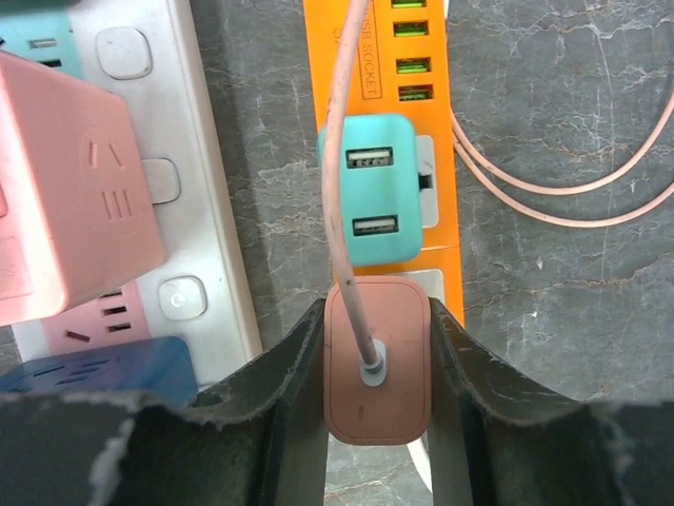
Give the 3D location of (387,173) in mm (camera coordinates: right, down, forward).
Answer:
(13, -21, 119)

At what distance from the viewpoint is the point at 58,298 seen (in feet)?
0.35

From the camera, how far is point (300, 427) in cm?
8.9

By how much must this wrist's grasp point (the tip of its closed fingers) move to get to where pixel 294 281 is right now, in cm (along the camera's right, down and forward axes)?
(-3.2, -0.7, 5.1)

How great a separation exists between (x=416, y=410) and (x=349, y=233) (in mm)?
49

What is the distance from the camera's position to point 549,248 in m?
0.20

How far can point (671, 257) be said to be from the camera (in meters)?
0.21

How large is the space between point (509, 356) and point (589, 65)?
0.450 feet

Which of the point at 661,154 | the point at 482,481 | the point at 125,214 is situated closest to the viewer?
the point at 482,481

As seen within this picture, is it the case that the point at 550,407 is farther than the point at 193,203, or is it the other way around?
the point at 193,203

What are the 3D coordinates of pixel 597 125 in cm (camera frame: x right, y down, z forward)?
(11.8, -5.8, 19.5)

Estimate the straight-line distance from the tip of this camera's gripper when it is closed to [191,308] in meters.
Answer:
0.07

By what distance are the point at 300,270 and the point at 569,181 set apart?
0.13m

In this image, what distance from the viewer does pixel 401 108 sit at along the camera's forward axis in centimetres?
16.0

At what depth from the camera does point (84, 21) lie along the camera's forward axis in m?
0.15

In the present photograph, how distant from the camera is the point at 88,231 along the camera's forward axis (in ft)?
0.39

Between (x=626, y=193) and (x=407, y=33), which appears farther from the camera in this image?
(x=626, y=193)

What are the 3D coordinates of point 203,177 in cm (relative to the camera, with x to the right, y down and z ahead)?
(-4.5, -2.6, 16.3)

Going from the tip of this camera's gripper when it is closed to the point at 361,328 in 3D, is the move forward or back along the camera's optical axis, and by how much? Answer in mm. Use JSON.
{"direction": "back", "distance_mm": 36}

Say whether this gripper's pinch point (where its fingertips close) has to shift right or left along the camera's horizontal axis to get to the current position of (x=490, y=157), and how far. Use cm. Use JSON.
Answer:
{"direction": "right", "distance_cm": 5.4}

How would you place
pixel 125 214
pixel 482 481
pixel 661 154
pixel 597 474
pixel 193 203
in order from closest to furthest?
pixel 597 474 → pixel 482 481 → pixel 125 214 → pixel 193 203 → pixel 661 154

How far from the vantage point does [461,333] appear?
11.1 cm

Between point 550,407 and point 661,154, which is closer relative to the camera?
point 550,407

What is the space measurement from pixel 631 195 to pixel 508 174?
6.3 centimetres

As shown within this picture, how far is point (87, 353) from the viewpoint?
16.3cm

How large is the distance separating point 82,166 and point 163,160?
3.9 centimetres

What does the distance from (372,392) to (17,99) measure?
0.10 m
